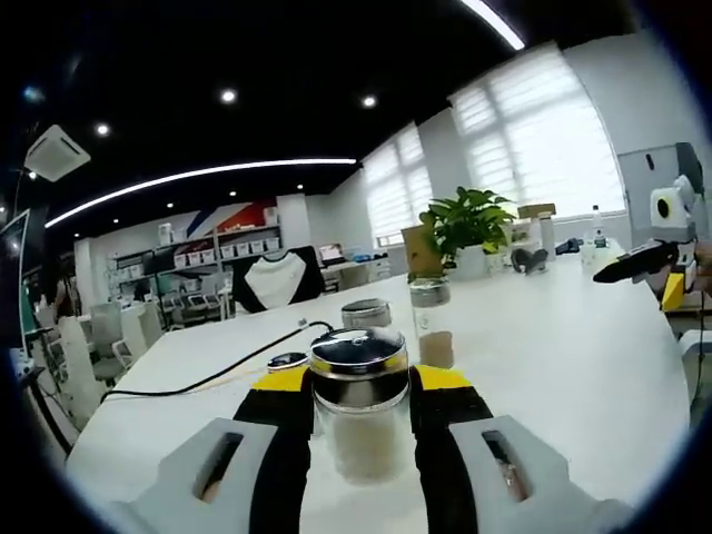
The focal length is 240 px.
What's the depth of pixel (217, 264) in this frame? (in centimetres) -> Pixel (217, 264) sits about 410.8 centimetres away.
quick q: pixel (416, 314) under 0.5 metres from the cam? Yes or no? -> yes
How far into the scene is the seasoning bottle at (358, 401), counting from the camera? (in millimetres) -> It's roughly 85 millimetres from the lens.
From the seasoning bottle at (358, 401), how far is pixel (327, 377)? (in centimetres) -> Close to 1.6 centimetres.
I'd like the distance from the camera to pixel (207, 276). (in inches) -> Maybe 153.0 inches.
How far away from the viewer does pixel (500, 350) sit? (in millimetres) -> It's roughly 295 millimetres from the lens.
